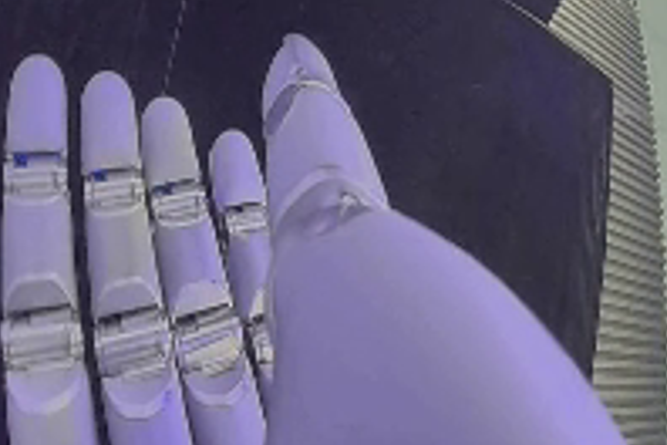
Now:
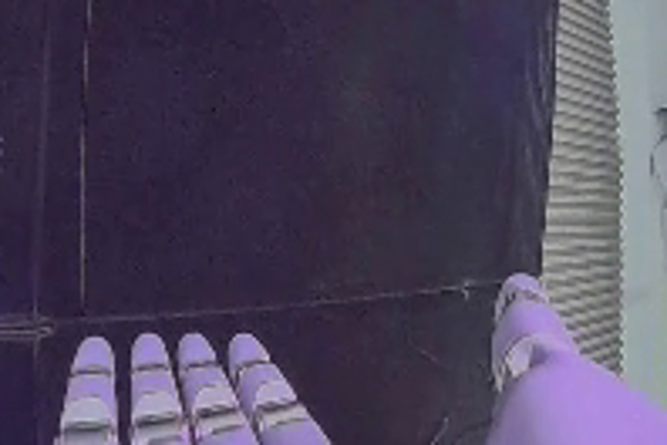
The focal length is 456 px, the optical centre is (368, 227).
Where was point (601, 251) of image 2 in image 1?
[648, 390]
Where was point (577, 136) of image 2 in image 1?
[627, 271]
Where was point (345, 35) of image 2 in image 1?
[413, 139]
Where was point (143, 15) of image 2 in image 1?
[222, 80]
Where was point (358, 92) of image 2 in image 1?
[422, 197]
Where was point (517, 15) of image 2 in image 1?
[573, 144]
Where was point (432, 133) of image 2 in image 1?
[491, 249]
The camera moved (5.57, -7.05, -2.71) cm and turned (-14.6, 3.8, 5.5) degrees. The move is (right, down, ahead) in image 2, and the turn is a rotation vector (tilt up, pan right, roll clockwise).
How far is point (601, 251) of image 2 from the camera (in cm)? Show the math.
Match in image 1: (648, 390)
Lens distortion: too large to triangulate
Depth: about 148.6 cm
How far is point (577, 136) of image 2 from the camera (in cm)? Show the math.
Match in image 1: (627, 271)
Lens distortion: too large to triangulate
Depth: about 143.1 cm
